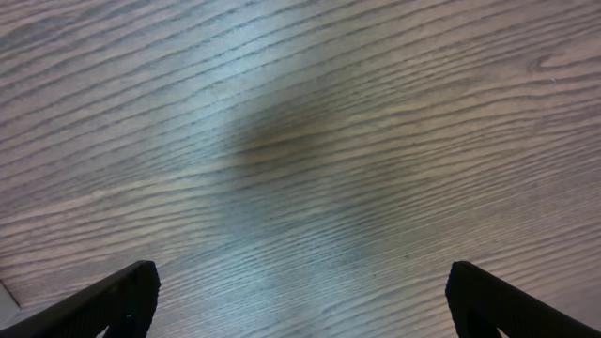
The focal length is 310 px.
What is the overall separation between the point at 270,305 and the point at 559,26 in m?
0.328

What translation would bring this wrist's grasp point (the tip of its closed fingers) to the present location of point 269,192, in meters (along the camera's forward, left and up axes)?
(0.151, 0.023, 0.015)

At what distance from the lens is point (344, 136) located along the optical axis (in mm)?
240

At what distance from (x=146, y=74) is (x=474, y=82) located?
0.813 ft

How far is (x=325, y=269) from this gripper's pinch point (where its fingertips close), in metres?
0.185

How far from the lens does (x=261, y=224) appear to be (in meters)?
0.252

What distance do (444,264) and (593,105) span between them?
18.3cm

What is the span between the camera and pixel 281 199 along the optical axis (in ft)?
0.814

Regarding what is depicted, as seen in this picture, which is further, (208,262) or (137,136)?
(208,262)

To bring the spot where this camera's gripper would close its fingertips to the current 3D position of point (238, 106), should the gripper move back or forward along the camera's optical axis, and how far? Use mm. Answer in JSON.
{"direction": "forward", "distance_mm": 131}

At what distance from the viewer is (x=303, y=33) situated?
0.712ft

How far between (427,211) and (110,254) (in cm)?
26.8

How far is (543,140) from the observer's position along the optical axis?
0.258 metres

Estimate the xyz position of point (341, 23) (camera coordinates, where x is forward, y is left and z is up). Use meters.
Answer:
(0.218, -0.031, 0.103)

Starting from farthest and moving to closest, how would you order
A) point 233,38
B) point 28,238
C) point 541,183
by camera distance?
point 541,183
point 28,238
point 233,38

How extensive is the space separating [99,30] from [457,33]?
0.256 metres

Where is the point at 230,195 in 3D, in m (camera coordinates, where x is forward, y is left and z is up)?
(0.243, 0.054, -0.022)

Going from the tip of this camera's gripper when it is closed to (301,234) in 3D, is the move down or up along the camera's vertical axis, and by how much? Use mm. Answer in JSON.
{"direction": "down", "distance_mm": 21}

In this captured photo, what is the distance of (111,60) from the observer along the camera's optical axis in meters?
0.209

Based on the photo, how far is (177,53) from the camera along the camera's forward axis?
0.212m

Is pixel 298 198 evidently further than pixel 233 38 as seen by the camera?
Yes

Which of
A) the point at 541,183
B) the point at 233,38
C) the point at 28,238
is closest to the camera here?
the point at 233,38

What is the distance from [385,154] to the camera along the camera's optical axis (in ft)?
0.810

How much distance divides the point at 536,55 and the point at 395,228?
0.177 meters

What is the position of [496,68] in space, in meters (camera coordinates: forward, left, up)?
(0.238, -0.156, 0.078)

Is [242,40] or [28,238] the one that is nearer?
[242,40]

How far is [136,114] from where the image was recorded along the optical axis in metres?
0.220
